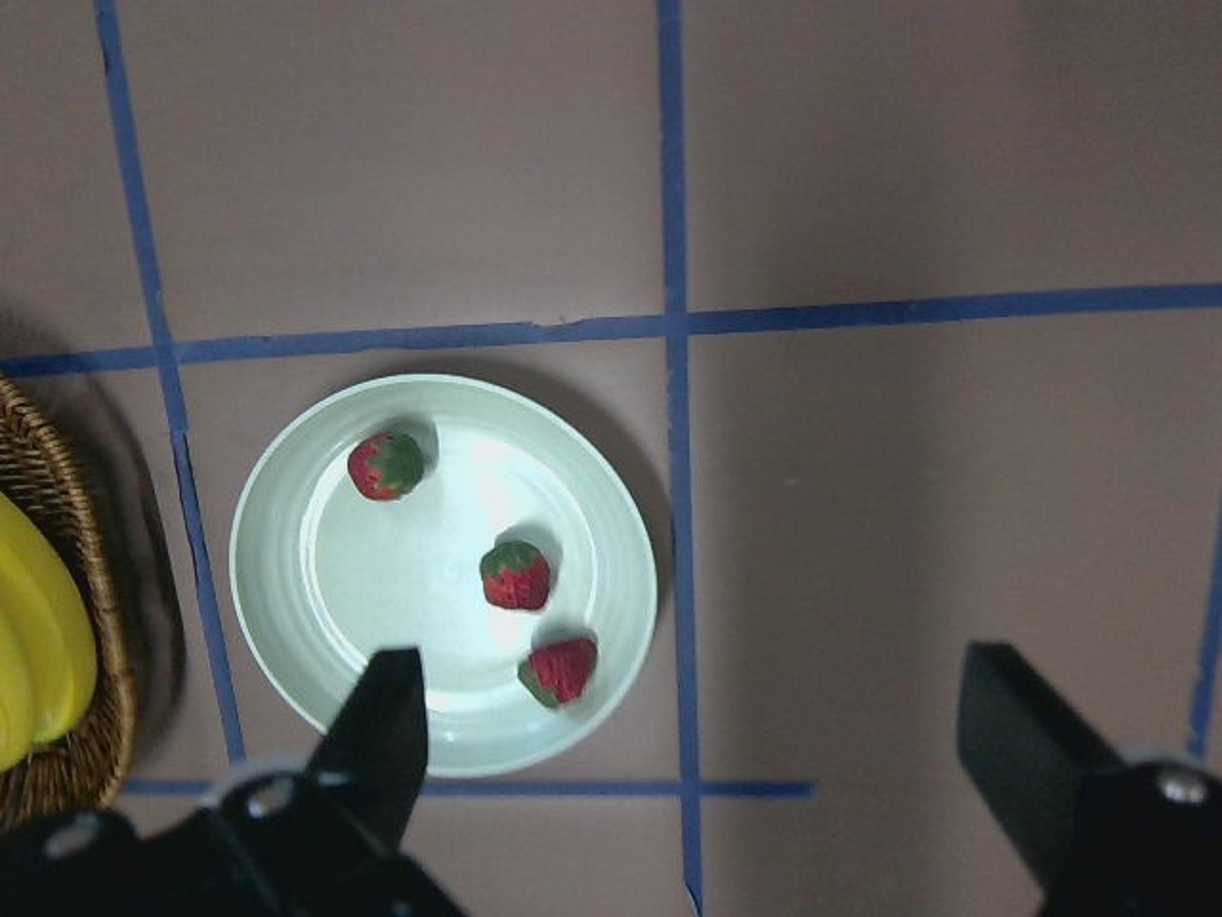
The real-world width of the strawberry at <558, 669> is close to 0.035m.
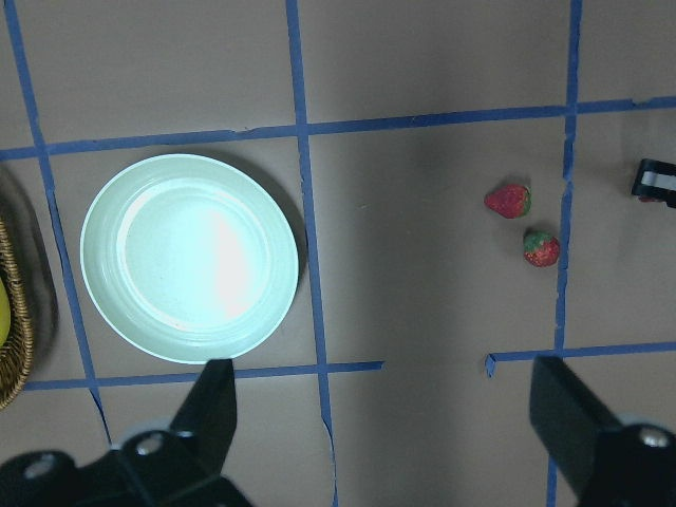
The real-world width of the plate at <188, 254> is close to 0.196m.
